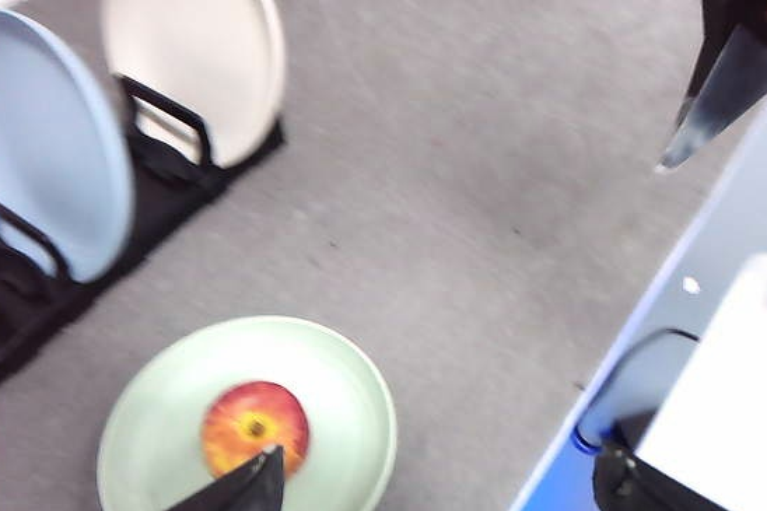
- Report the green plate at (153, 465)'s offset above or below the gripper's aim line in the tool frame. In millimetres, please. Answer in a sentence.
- The TCP, moving up or down in the end effector's frame to center on the green plate at (153, 465), needs to go 175 mm down.
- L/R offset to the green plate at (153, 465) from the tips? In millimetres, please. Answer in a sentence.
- Measured left/right from the fingertips, the green plate at (153, 465) sits 207 mm left.
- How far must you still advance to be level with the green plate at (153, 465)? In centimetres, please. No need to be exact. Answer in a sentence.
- Along where the gripper points, the separation between its tips and the green plate at (153, 465) is 28 cm.
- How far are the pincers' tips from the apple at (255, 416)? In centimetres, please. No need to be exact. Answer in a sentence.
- The straight-line distance between the gripper tips and the apple at (255, 416) is 33 cm.
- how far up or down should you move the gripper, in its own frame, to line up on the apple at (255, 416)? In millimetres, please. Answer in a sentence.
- The TCP, moving up or down in the gripper's frame to center on the apple at (255, 416), needs to go 133 mm down.
